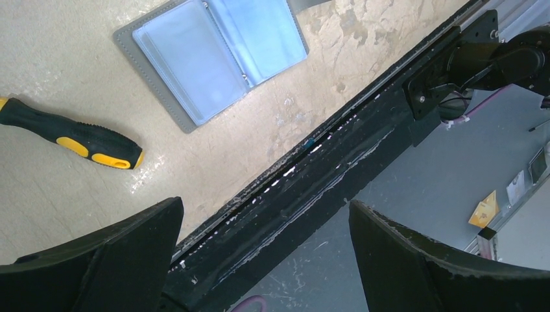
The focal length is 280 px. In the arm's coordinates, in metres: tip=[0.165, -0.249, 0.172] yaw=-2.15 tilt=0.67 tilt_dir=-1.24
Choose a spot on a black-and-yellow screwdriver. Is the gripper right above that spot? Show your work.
Black-and-yellow screwdriver: at (102, 145)
Going straight down, the gripper lands at: (199, 135)
Error right in the picture ≈ -0.085 m
Error up in the picture ≈ 0.007 m (measured in the arm's xy plane; from this camera angle, the point appears below the landing spot)
Picture right, in the arm's axes = (cos(yaw), sin(yaw)) = (cos(-2.15), sin(-2.15)) = (-0.547, -0.837)
Picture up, in the arm's axes = (-sin(yaw), cos(yaw)) = (0.837, -0.547)
Move = error right × picture right + error up × picture up = -0.085 × (-0.547, -0.837) + 0.007 × (0.837, -0.547) = (0.052, 0.067) m
Goal = tip + move = (0.165, -0.249) + (0.052, 0.067) = (0.217, -0.182) m
Distance to move = √(0.052² + 0.067²) = 0.085 m
Lined up (within 0.02 m)? 0.085 ≥ 0.02, so no
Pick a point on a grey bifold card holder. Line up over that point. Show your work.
Grey bifold card holder: at (205, 48)
Going straight down, the gripper lands at: (199, 135)
Error right in the picture ≈ 0.007 m
Error up in the picture ≈ 0.084 m
Picture right, in the arm's axes = (cos(yaw), sin(yaw)) = (cos(-2.15), sin(-2.15)) = (-0.547, -0.837)
Picture up, in the arm's axes = (-sin(yaw), cos(yaw)) = (0.837, -0.547)
Move = error right × picture right + error up × picture up = 0.007 × (-0.547, -0.837) + 0.084 × (0.837, -0.547) = (0.066, -0.052) m
Goal = tip + move = (0.165, -0.249) + (0.066, -0.052) = (0.231, -0.301) m
Distance to move = √(0.066² + (-0.052)²) = 0.084 m
Already lined up (within 0.02 m)? 0.084 ≥ 0.02, so no
